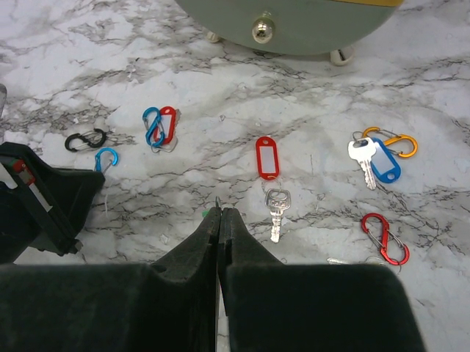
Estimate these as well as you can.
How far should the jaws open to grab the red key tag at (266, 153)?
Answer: 2.1 centimeters
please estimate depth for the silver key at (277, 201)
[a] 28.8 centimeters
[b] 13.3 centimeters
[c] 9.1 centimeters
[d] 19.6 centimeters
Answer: a
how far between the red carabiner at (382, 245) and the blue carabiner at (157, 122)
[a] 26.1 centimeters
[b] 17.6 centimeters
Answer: a
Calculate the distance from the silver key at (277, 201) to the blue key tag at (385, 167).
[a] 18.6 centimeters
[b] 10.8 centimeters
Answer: b
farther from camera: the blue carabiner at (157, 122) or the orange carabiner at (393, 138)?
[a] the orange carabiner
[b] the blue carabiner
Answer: b
